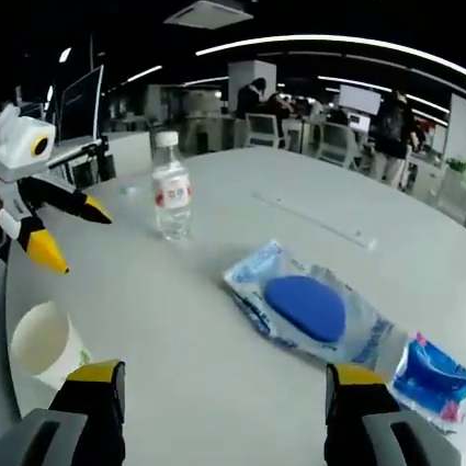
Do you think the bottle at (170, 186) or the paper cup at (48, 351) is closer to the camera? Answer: The paper cup.
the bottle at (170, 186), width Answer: 5.5 centimeters.
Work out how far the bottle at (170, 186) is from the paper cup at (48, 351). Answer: 26.7 centimeters.
